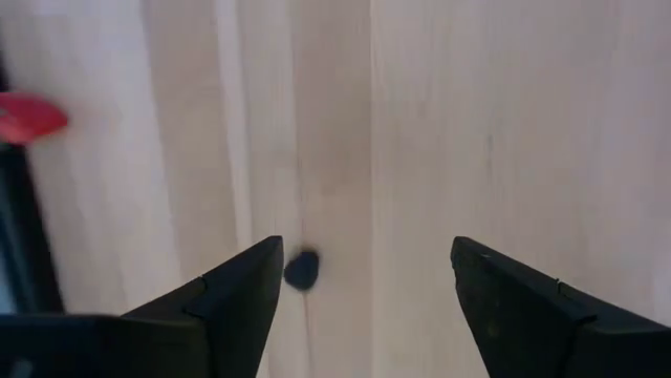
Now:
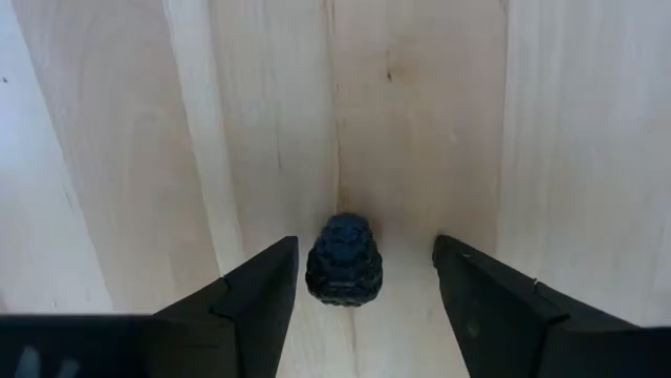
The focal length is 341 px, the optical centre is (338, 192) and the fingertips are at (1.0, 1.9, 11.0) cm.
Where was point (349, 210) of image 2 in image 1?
[309, 250]
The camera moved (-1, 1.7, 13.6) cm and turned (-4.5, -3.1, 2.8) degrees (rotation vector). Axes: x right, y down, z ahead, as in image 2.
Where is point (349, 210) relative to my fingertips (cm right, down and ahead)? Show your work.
In image 1: (309, 250)
Lens distortion: small, but there's too little parallax to triangulate reliably
Depth ≈ 10.7 cm
Right of the camera = (x - centre x) × depth / focal length = (349 - 338) × 10.7 / 341 = 0.3 cm
Down from the camera = (y - centre y) × depth / focal length = (210 - 192) × 10.7 / 341 = 0.6 cm
Offset = (right, down, depth) - fingertips = (0.3, 0.6, 10.7) - (1.0, 1.9, 11.0) = (-0.7, -1.3, -0.3) cm
Is that point where the fingertips would close? maybe
